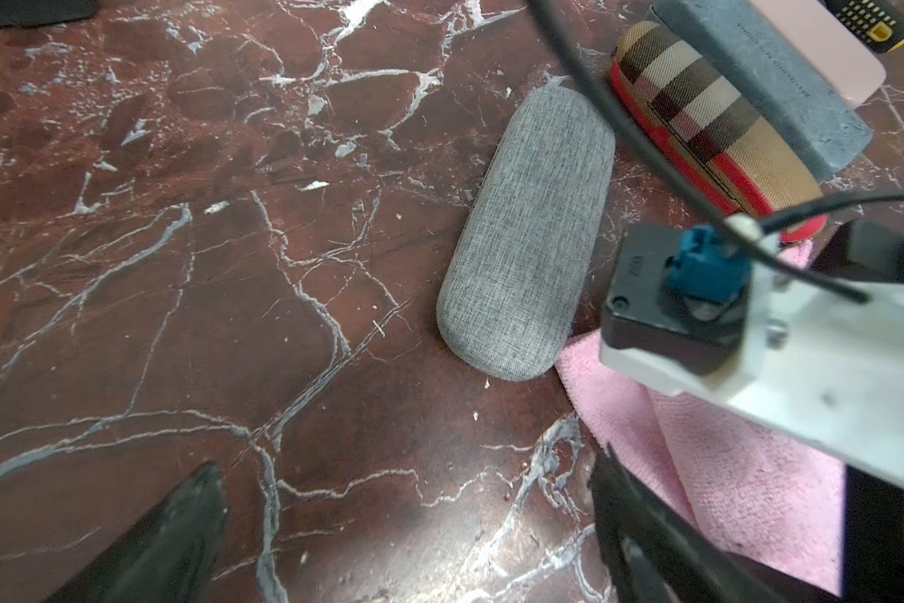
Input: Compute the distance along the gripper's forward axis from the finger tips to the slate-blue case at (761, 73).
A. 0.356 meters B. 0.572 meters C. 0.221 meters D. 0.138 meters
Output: C.
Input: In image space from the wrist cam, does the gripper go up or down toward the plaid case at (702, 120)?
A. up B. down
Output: A.
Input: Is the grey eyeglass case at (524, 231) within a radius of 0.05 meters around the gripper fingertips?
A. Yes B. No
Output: B.
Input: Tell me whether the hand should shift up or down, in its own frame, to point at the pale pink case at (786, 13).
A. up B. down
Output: A.
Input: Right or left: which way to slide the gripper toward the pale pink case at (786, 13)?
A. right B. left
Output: A.
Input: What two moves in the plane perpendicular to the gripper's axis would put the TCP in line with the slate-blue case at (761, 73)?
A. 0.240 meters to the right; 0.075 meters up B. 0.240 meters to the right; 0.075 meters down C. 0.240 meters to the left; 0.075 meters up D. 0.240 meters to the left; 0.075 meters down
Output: A.
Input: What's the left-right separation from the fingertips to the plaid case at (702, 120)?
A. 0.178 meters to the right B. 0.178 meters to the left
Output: A.
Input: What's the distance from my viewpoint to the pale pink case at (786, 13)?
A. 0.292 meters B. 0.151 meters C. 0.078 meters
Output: A.
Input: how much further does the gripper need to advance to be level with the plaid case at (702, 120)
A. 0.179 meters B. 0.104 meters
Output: A.
